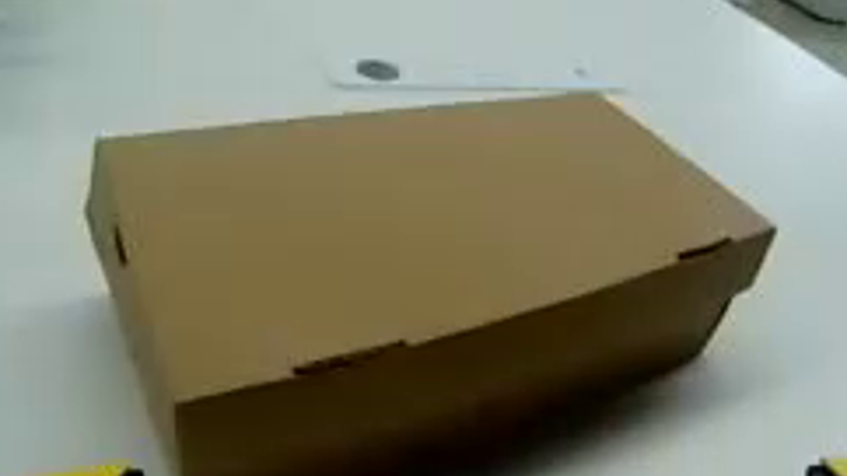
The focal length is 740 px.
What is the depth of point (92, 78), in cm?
52.4
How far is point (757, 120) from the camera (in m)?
0.734
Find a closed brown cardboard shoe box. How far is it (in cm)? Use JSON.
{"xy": [414, 281], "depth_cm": 27.0}
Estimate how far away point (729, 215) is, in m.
0.360
